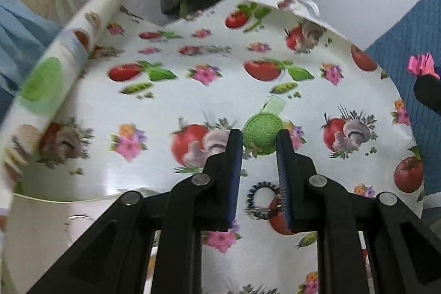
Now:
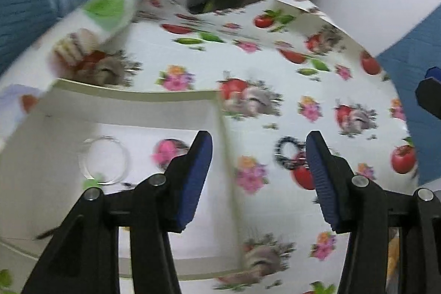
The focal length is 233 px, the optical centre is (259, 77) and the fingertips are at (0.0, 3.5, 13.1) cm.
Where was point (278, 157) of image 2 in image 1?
[251, 209]
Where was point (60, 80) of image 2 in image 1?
[15, 194]
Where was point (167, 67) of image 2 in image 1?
[117, 128]
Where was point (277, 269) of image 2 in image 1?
out of view
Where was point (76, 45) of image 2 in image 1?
[18, 149]
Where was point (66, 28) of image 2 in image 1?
[8, 127]
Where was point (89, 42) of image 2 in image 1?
[28, 139]
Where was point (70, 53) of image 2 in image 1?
[16, 161]
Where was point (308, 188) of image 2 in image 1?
[287, 233]
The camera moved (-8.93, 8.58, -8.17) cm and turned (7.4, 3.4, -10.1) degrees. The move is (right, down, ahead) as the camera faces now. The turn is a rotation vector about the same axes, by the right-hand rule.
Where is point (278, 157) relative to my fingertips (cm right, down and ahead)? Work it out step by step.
Same point in image 1: (251, 209)
Lens distortion: too large to triangulate
Depth by eye ≈ 33.5 cm
Right of the camera ≈ 2.9 cm
Down from the camera ≈ 12.1 cm
From the fingertips = (right, down, depth) − fingertips = (2.9, 12.1, 33.5) − (0.0, 3.5, 13.1) = (2.9, 8.6, 20.4) cm
Is that point where the fingertips would close? no
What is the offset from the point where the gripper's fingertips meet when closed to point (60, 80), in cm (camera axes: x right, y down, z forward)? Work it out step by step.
Same point in image 1: (15, 194)
Lens distortion: too large to triangulate
Depth by eye ≈ 16.3 cm
Right of the camera ≈ -19.2 cm
Down from the camera ≈ 0.3 cm
From the fingertips = (right, down, depth) − fingertips = (-19.2, 0.3, 16.3) − (0.0, 3.5, 13.1) = (-19.2, -3.2, 3.2) cm
Is that point where the fingertips would close? no
